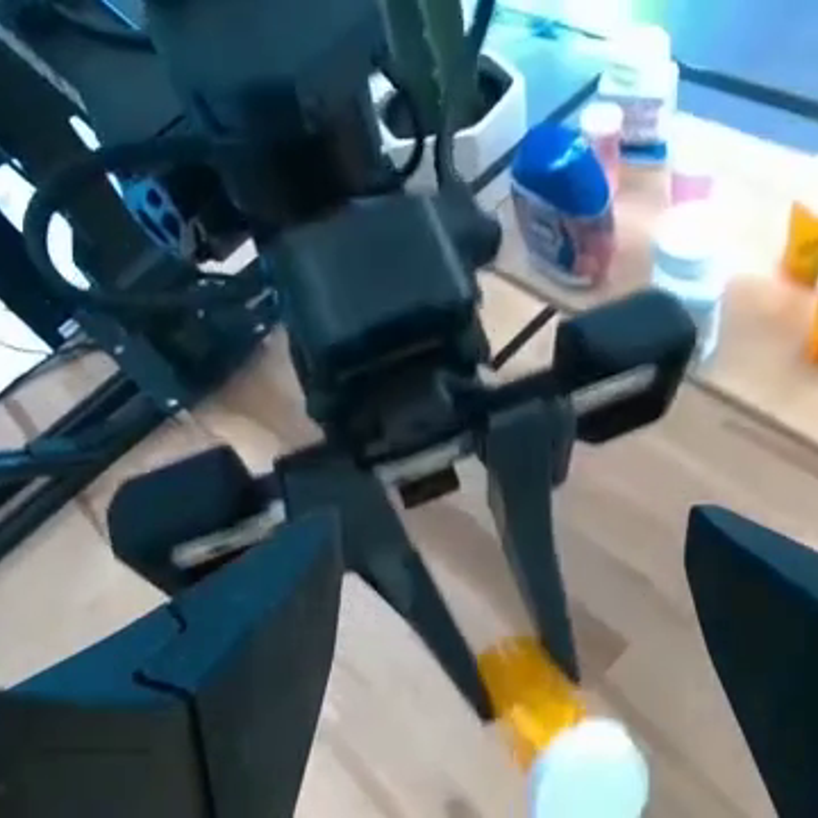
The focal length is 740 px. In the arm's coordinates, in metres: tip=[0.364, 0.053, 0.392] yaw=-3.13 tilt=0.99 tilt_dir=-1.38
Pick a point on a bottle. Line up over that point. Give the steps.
Bottle: pixel (532, 685)
Where the gripper would land: below the picture
Gap right in the picture ≈ -0.016 m
Gap up in the picture ≈ 0.002 m
Picture right, in the arm's axes = (cos(yaw), sin(yaw)) = (cos(-3.13), sin(-3.13)) = (-1.000, -0.012)
Picture up, in the arm's axes = (-sin(yaw), cos(yaw)) = (0.012, -1.000)
Move = gap right * picture right + gap up * picture up = -0.016 * (-1.000, -0.012) + 0.002 * (0.012, -1.000) = (0.016, -0.002) m
Goal = tip + move = (0.364, 0.053) + (0.016, -0.002) = (0.380, 0.051) m
Length of the move = sqrt(0.016^2 + (-0.002)^2) = 0.016 m
Lined up before the move (within 0.02 m)? 0.016 < 0.02, so yes
